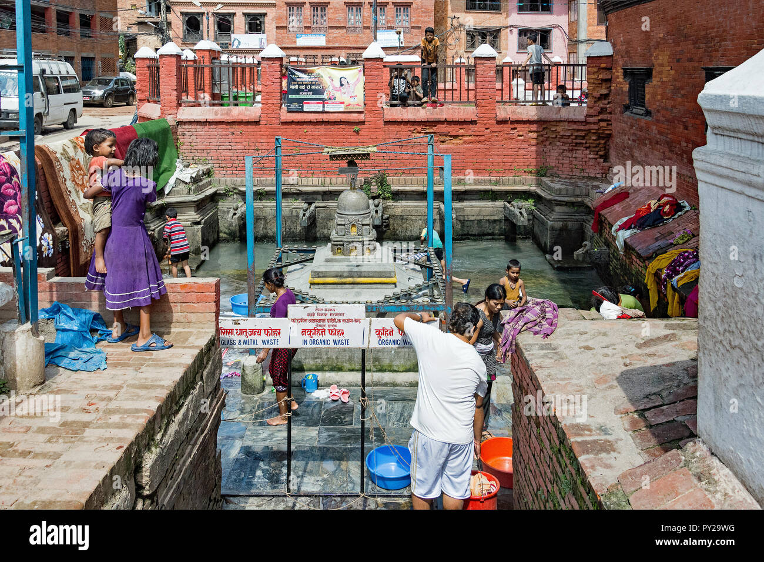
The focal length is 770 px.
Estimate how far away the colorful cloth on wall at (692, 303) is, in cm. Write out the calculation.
Endpoints: (696, 284), (696, 317)
Real span ≈ 36.2 cm
Span in pixels = 317 - 284 = 33 px
Depth = focal length × real span / span in pixels = 770 × 36.2 / 33 = 844.7 cm
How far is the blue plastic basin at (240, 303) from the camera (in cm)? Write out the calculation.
Endpoints: (242, 293), (242, 315)
Real span ≈ 31.5 cm
Span in pixels = 315 - 293 = 22 px
Depth = focal length × real span / span in pixels = 770 × 31.5 / 22 = 1102.5 cm
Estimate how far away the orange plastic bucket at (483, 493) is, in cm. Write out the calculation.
Endpoints: (481, 470), (481, 509)
Real span ≈ 28.8 cm
Span in pixels = 509 - 470 = 39 px
Depth = focal length × real span / span in pixels = 770 × 28.8 / 39 = 568.6 cm
